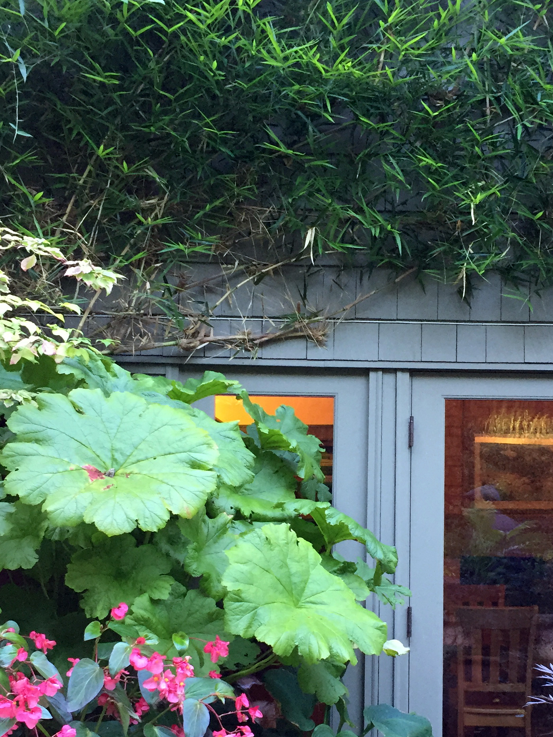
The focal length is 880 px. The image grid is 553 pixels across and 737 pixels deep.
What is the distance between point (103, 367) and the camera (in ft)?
9.84

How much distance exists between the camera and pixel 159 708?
2148mm

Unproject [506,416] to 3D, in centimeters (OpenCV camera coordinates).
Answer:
(93, 19, 349)

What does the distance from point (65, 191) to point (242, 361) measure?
93 centimetres

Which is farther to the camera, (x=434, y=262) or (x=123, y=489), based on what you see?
(x=434, y=262)

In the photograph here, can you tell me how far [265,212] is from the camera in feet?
11.5

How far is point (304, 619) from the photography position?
2.20 metres

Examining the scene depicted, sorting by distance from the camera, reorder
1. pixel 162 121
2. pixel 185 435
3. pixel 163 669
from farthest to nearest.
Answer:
pixel 162 121 → pixel 185 435 → pixel 163 669

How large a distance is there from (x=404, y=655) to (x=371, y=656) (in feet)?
0.72

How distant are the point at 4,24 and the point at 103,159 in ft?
1.76

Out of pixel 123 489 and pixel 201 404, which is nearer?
pixel 123 489

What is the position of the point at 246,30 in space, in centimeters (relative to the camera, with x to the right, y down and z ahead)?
(-10, -123, 342)

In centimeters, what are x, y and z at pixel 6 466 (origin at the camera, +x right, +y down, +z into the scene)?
(-70, 26, 236)

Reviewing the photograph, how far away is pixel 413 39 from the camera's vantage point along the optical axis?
3.23 metres

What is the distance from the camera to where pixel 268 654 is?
264 cm

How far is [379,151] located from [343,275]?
0.49 metres

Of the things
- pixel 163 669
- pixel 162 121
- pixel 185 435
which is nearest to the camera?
pixel 163 669

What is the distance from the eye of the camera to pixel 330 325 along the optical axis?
3.55m

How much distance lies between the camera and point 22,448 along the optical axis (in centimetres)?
232

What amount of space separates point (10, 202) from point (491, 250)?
1846mm

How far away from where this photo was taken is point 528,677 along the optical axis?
3296 mm

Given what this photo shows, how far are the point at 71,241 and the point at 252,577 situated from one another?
5.75 feet

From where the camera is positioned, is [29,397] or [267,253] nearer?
[29,397]
